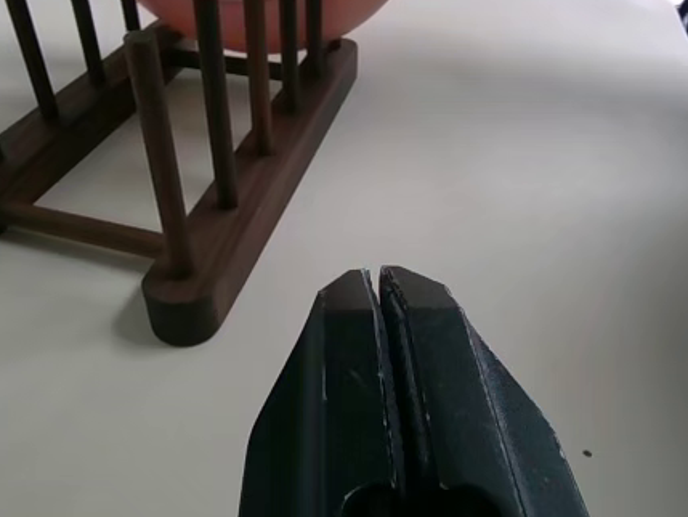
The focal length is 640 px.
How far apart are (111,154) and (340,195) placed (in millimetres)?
114

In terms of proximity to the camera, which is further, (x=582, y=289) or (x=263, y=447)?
(x=582, y=289)

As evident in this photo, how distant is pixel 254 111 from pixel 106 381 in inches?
4.80

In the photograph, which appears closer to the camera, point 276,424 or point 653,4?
point 276,424

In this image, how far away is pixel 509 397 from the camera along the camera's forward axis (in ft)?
0.233

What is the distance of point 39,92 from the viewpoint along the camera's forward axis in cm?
27.9

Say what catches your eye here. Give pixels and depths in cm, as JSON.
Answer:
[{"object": "rack", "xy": [109, 153], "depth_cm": 30.0}]

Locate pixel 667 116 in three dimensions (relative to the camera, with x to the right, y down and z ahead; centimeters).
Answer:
(17.3, -7.6, 34.2)

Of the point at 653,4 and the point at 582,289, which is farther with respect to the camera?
the point at 653,4

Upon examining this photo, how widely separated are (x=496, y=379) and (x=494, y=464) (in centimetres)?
1.2

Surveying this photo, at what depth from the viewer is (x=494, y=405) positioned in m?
0.068

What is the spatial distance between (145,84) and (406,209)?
0.131 m

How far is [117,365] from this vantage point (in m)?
0.203

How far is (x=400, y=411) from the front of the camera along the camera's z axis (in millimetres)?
69

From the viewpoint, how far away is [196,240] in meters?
0.226

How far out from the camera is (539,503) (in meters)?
0.061

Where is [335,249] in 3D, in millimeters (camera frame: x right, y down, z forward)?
(-4, -4, 250)

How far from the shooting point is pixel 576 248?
25.4cm
